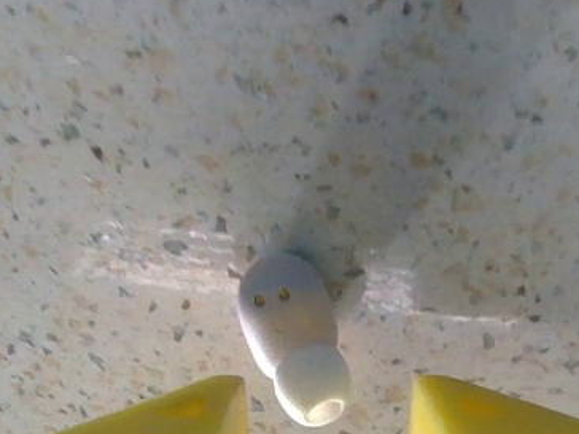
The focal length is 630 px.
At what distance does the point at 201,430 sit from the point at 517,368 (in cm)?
6.1

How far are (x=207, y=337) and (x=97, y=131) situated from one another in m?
0.043

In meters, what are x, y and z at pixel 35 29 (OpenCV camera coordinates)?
(-0.041, -0.030, 0.100)

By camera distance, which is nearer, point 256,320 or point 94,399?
point 256,320

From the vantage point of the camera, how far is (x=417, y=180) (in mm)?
98

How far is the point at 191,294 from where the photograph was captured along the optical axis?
116 mm

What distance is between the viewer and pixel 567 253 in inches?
3.88

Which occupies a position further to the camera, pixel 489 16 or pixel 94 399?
pixel 94 399

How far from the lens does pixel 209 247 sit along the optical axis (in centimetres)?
11.1

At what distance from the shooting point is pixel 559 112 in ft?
0.293

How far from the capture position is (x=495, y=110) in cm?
9.1

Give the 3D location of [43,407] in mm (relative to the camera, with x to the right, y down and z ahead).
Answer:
(-51, 40, 135)

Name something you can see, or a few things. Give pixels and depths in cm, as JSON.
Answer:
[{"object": "white earbud", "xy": [290, 337], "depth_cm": 9.9}, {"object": "table", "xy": [524, 27], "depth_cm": 8.6}]

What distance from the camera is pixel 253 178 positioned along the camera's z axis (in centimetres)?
10.4

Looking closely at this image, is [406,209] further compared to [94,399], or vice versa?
[94,399]

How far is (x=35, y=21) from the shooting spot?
0.099m

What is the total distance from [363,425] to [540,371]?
0.113 feet
